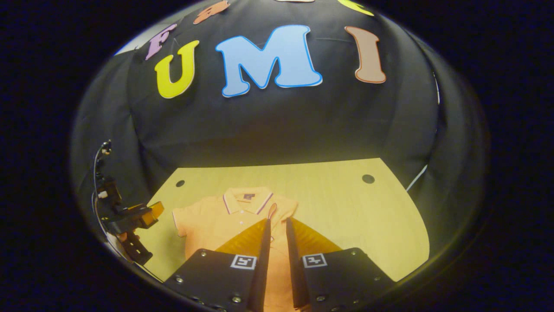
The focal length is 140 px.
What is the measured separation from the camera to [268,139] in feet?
1.82

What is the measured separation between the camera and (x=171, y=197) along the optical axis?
1.572ft

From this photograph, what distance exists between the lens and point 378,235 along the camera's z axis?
250 mm

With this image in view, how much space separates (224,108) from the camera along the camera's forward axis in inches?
18.89

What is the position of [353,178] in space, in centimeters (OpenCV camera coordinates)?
(29.7, 8.5, 48.1)

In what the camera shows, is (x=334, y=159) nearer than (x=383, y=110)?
No

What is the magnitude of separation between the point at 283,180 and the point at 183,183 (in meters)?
0.50

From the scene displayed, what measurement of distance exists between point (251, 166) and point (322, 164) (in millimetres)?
331

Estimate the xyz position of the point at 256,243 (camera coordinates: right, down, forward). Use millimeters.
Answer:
(-17, 76, 91)

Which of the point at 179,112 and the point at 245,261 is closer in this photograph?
the point at 245,261

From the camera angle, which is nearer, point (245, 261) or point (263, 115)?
point (245, 261)

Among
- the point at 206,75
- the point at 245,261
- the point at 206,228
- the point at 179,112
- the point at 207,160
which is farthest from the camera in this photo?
the point at 207,160

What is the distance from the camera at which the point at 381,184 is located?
0.41 m

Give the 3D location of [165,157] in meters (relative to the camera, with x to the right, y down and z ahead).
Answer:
(-0.650, -0.011, 0.613)

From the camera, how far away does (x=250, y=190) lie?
19.80 inches

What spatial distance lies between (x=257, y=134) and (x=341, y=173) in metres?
0.39

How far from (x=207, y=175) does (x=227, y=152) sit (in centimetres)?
16.8

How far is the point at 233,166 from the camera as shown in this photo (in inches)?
26.52

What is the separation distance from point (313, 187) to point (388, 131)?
0.45 meters

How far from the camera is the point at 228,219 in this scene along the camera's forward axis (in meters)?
0.38

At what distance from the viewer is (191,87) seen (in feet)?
1.39

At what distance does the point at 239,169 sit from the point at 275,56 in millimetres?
562

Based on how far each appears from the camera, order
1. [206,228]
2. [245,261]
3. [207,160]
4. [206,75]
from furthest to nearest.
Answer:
[207,160] → [206,75] → [206,228] → [245,261]
